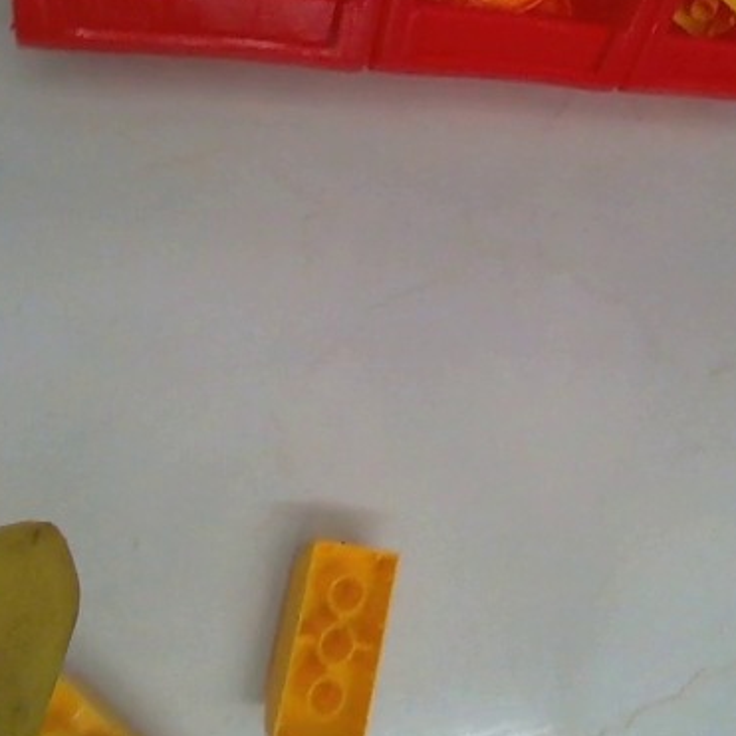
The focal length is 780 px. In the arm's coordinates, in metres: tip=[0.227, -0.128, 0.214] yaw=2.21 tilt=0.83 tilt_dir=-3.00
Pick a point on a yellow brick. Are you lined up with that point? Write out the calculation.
Yellow brick: pixel (322, 677)
Spot straight below the gripper: (195, 508)
Offset right in the image: about 0.040 m
Offset up in the image: about -0.053 m
Image right, in the arm's axes = (cos(yaw), sin(yaw)) = (cos(2.21), sin(2.21)) = (-0.597, 0.803)
Image up, in the arm's axes = (-sin(yaw), cos(yaw)) = (-0.803, -0.597)
Move = offset right * image right + offset up * image up = 0.040 * (-0.597, 0.803) + (-0.053) * (-0.803, -0.597) = (0.019, 0.064) m
Target = tip + move = (0.227, -0.128) + (0.019, 0.064) = (0.246, -0.064) m
Distance to move = sqrt(0.019^2 + 0.064^2) = 0.067 m
Lined up (within 0.02 m)? 0.067 >= 0.02, so no
